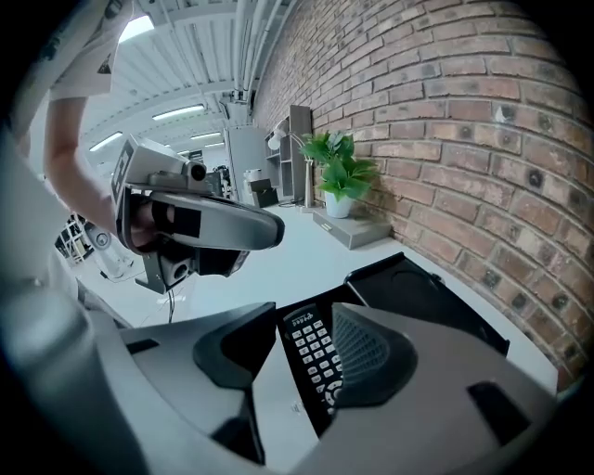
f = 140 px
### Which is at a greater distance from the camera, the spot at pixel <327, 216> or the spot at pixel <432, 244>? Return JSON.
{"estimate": "spot at pixel <327, 216>"}

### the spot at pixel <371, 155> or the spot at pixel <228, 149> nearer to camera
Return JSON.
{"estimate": "spot at pixel <371, 155>"}

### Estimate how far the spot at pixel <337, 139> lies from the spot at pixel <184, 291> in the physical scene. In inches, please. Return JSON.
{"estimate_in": 24.5}

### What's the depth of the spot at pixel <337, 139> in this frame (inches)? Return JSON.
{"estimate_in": 16.0}

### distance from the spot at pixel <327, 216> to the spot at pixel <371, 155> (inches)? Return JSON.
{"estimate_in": 11.1}

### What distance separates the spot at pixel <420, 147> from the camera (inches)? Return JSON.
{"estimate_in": 10.8}

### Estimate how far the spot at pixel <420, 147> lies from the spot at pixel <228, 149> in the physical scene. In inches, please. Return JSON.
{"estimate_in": 80.8}

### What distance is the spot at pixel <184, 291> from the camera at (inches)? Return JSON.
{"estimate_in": 10.5}

